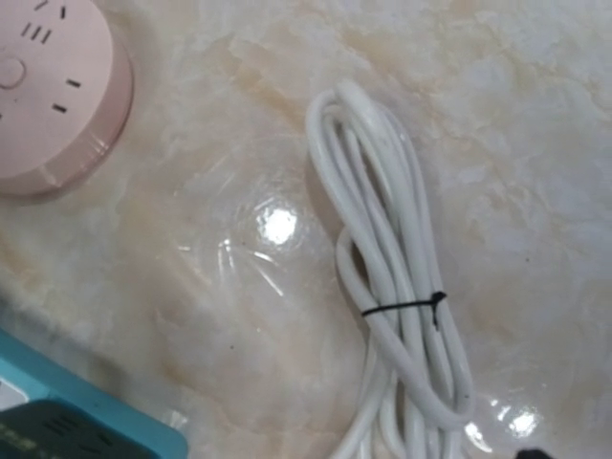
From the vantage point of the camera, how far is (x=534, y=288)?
0.214 meters

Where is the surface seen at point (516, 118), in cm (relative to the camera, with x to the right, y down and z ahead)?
(10.8, -5.6, 22.9)

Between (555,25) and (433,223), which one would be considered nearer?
(433,223)

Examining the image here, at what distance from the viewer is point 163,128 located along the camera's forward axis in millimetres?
223

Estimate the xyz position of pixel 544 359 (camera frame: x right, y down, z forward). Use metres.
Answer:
(0.113, 0.060, 0.209)

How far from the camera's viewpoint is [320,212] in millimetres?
218

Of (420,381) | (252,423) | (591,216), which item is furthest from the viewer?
(591,216)

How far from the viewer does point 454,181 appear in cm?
22.2

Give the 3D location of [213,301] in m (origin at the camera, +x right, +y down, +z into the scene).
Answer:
(-0.038, 0.031, 0.210)

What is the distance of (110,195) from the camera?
8.53 inches

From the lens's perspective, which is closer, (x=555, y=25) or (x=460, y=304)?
(x=460, y=304)

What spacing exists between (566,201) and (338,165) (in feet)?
0.402

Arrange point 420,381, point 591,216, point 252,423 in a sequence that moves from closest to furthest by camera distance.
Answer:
1. point 420,381
2. point 252,423
3. point 591,216

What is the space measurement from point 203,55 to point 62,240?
111 millimetres

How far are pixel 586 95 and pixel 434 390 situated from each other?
0.573ft

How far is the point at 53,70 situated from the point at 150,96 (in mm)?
48

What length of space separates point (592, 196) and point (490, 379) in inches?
4.14

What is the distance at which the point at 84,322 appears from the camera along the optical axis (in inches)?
8.12

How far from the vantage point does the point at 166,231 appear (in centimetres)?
21.4

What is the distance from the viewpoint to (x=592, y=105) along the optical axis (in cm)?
23.2

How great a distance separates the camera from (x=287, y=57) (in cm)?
23.1

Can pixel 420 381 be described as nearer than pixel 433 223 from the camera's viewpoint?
Yes
